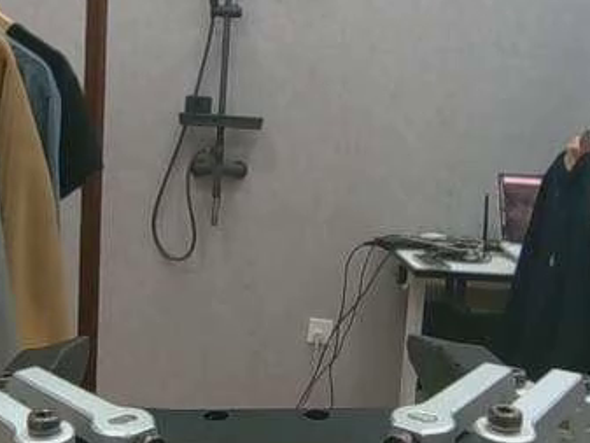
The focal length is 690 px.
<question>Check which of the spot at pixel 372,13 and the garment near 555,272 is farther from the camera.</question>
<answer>My answer is the spot at pixel 372,13.</answer>
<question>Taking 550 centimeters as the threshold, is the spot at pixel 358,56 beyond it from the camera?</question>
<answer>no</answer>
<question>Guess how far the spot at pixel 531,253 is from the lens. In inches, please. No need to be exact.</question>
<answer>I'd say 66 inches.</answer>
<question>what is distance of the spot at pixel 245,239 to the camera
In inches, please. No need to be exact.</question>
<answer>Its depth is about 95 inches.</answer>
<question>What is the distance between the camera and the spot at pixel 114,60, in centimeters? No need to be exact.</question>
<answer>Its depth is about 229 centimeters.</answer>
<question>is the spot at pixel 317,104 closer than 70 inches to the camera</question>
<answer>no</answer>
